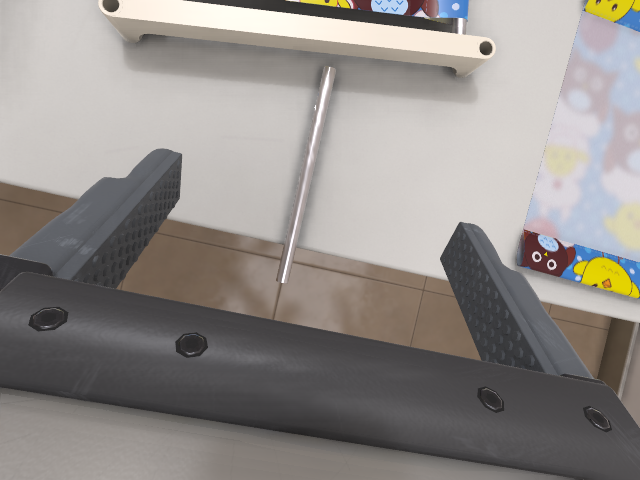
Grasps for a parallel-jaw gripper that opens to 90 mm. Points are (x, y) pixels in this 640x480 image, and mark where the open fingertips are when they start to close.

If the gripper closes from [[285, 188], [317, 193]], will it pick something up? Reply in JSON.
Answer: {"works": true}

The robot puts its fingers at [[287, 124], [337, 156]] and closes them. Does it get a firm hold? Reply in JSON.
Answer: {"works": true}

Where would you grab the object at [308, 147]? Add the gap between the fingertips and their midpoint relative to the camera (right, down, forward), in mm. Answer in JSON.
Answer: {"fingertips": [[283, 171], [325, 181]], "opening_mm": 33, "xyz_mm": [-12, -48, 288]}

